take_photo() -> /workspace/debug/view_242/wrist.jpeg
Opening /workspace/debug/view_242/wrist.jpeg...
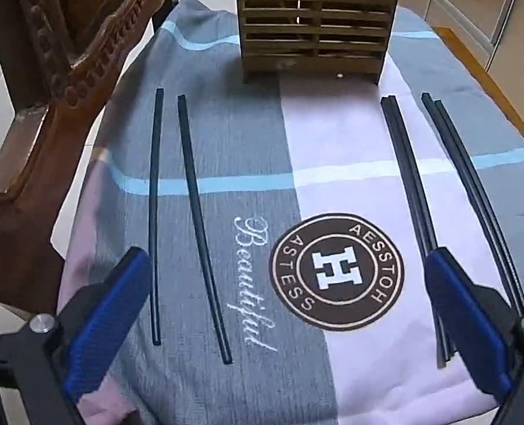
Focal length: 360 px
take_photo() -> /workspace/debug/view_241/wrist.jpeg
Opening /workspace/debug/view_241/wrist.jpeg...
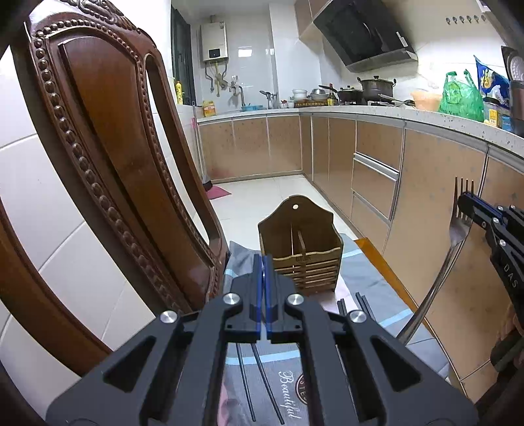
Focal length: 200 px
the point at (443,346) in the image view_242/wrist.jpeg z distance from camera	7.1 in
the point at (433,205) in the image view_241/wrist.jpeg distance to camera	20.9 in
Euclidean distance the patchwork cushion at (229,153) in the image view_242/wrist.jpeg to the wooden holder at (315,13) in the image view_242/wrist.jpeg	5.5 in
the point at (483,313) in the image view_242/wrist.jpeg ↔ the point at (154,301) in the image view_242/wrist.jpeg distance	7.1 in
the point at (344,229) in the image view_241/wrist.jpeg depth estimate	50.8 in
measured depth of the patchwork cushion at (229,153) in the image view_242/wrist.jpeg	11.0 in
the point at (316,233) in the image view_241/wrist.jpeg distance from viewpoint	14.8 in
